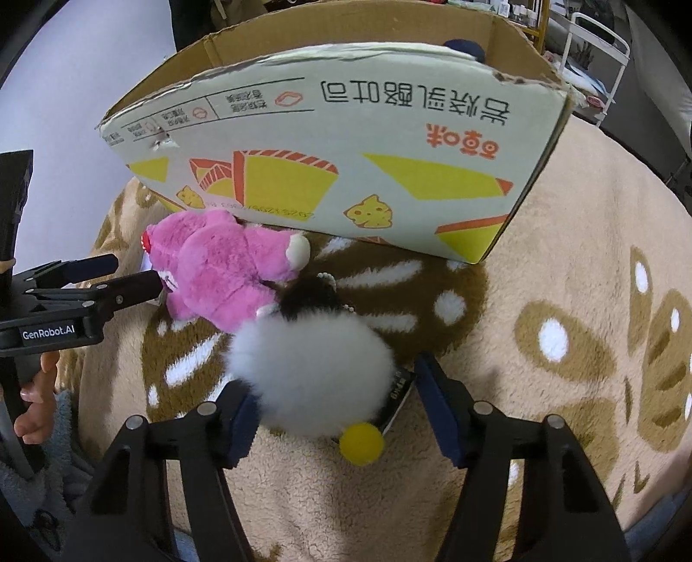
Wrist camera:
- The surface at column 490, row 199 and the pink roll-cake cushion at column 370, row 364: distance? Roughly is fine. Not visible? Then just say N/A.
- N/A
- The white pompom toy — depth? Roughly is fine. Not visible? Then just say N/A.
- 8cm
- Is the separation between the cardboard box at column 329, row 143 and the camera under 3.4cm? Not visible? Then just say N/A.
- no
